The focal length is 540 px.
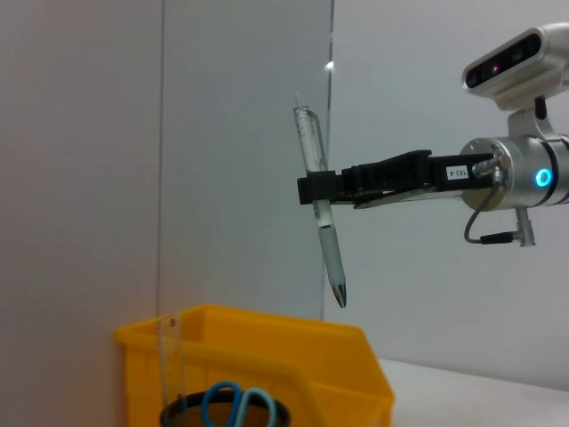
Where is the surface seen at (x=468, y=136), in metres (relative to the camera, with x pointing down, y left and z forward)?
(-0.114, -0.276, 0.788)

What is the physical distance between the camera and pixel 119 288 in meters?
0.486

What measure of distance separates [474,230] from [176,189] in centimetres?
45.9

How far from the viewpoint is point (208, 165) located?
59.4 cm

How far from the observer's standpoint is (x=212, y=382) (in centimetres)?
44.1

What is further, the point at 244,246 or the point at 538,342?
the point at 538,342

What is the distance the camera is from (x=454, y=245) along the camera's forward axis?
0.801m

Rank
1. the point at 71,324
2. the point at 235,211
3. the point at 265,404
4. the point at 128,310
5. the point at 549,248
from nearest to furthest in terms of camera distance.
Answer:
1. the point at 265,404
2. the point at 71,324
3. the point at 128,310
4. the point at 235,211
5. the point at 549,248

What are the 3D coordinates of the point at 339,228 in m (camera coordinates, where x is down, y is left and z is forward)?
(0.020, -0.099, 0.871)

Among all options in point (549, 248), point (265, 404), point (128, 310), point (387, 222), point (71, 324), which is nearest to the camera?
point (265, 404)

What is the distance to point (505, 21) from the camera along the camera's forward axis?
76.2 cm

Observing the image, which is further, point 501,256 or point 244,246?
point 501,256

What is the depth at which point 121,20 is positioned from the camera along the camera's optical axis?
1.545ft

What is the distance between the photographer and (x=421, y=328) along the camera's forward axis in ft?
2.704

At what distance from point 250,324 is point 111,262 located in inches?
6.47

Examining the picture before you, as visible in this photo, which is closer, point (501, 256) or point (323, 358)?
point (323, 358)

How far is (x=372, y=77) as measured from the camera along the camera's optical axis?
0.840m

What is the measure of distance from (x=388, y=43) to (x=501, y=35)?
0.158m

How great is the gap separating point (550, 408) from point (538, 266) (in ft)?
0.624

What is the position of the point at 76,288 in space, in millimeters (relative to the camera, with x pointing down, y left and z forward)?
(60, 164, 445)

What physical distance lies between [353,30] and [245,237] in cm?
39.2

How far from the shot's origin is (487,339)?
0.786m

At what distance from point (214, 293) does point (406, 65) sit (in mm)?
457
